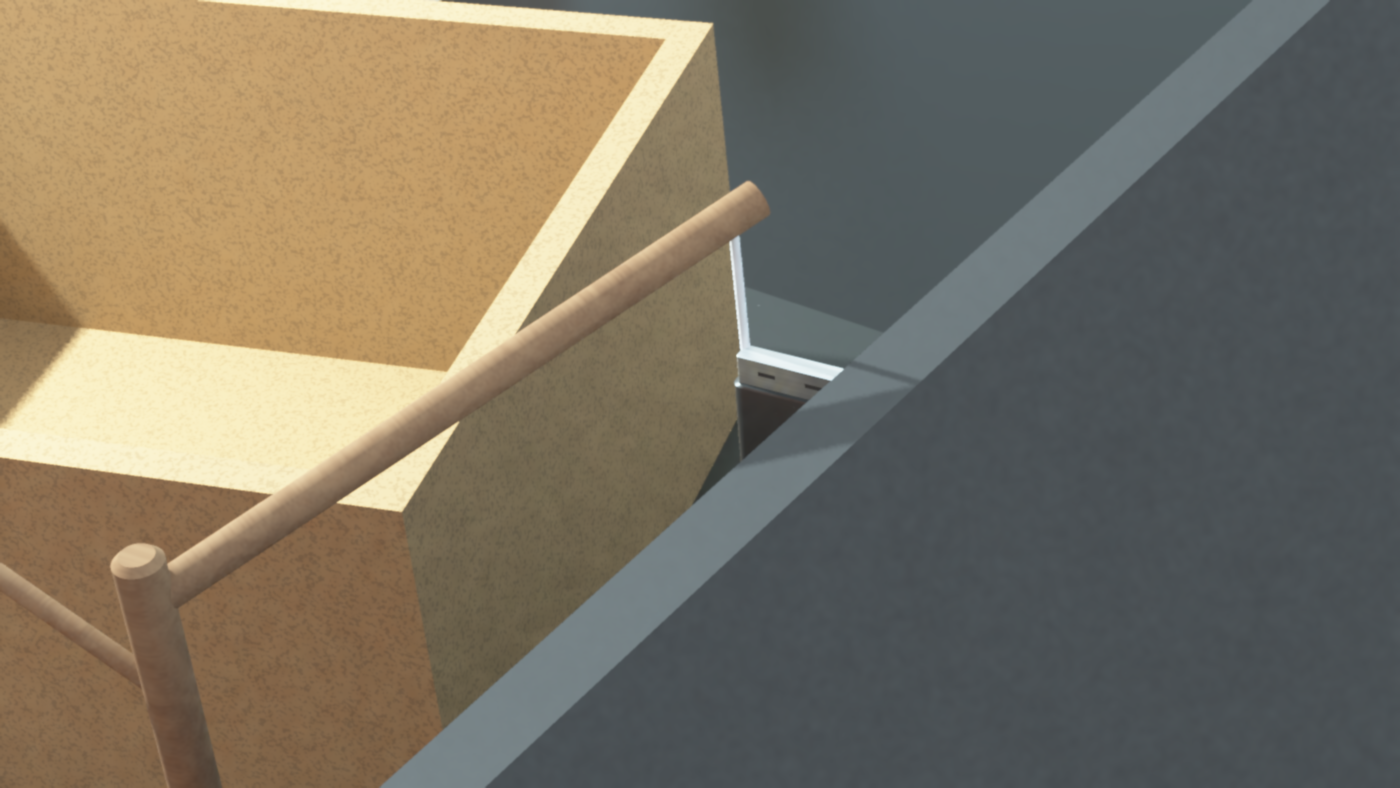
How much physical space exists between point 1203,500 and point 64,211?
554 millimetres

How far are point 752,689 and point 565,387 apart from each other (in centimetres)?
30.8

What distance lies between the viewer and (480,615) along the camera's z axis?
0.993m

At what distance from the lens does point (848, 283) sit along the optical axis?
2.557 meters

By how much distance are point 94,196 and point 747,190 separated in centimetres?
56.9

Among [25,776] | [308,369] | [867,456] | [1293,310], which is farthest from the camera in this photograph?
[308,369]

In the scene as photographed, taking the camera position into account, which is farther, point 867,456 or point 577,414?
point 577,414

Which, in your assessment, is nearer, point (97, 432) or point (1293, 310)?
point (1293, 310)

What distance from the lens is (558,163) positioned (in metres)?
1.192

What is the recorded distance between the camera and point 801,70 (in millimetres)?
2850

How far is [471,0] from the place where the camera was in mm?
3020

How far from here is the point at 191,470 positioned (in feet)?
3.113

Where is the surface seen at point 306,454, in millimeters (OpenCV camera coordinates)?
(-158, 24, 1236)

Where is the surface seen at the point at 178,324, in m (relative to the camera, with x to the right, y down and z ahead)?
(-0.221, -0.029, 1.307)

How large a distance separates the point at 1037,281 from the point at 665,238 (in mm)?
105

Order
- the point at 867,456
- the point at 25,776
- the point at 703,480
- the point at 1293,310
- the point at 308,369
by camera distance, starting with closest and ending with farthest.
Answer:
the point at 867,456, the point at 1293,310, the point at 25,776, the point at 703,480, the point at 308,369

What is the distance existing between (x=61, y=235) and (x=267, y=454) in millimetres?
144

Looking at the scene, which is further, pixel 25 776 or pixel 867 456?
pixel 25 776

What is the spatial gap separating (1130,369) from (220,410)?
0.506 metres

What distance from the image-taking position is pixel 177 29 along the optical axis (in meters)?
1.213

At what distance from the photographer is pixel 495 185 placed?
1.208m

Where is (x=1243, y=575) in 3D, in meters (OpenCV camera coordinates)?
(0.174, 0.058, 0.988)

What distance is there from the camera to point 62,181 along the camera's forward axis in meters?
1.280
